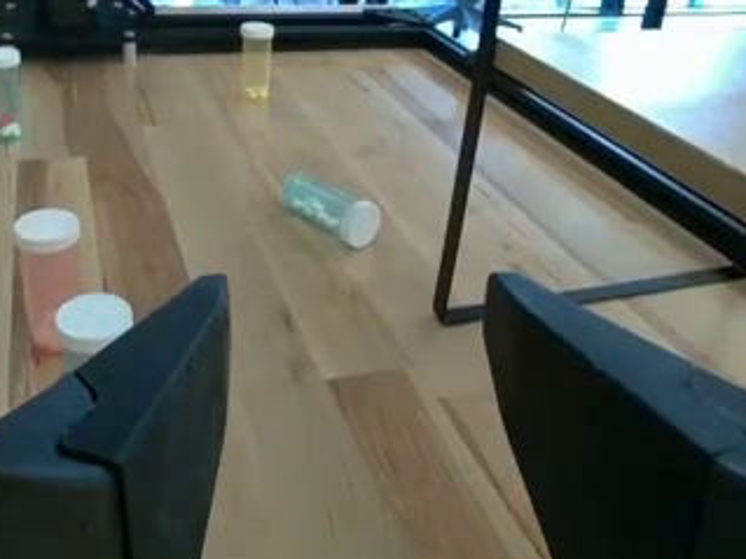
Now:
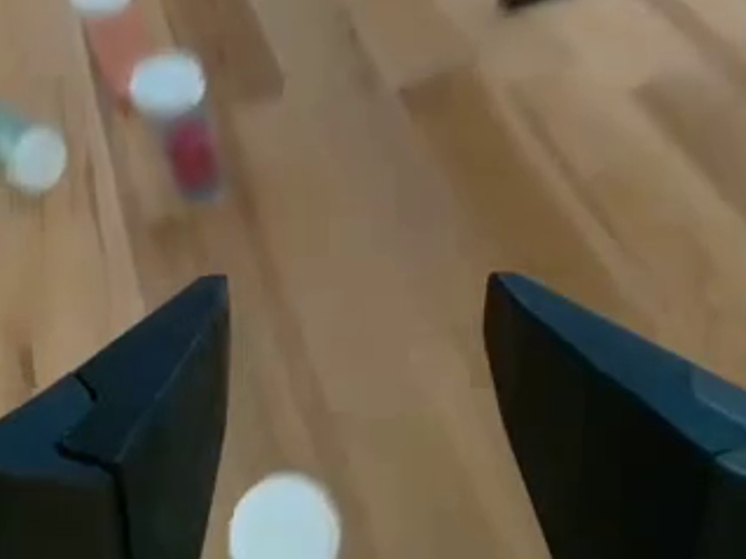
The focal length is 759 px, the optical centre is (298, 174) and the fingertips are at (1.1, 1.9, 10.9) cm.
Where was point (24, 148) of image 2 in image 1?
out of view
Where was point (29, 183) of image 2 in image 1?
out of view
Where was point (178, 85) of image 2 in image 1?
[103, 325]
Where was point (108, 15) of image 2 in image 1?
[47, 250]
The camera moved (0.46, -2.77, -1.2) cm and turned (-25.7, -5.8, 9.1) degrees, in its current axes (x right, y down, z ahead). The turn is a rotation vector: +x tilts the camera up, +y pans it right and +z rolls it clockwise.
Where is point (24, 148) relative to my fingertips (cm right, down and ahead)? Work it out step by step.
In image 1: out of view, so can't triangulate
Estimated depth ≈ 31.8 cm
Right of the camera = (x − centre x) × depth ÷ focal length = (24 − 298) × 31.8 ÷ 759 = -11.5 cm
Down from the camera = (y − centre y) × depth ÷ focal length = (148 − 174) × 31.8 ÷ 759 = -1.1 cm
From the fingertips = (right, down, depth) − fingertips = (-11.5, -1.1, 31.8) − (1.1, 1.9, 10.9) = (-12.6, -3.0, 20.9) cm
Would the fingertips close on that exact spot? no
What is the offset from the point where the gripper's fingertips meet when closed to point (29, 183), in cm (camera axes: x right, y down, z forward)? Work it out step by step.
In image 1: out of view, so can't triangulate
Estimated depth ≈ 32.6 cm
Right of the camera = (x − centre x) × depth ÷ focal length = (29 − 298) × 32.6 ÷ 759 = -11.6 cm
Down from the camera = (y − centre y) × depth ÷ focal length = (183 − 174) × 32.6 ÷ 759 = 0.4 cm
From the fingertips = (right, down, depth) − fingertips = (-11.6, 0.4, 32.6) − (1.1, 1.9, 10.9) = (-12.7, -1.5, 21.7) cm
Would the fingertips close on that exact spot? no
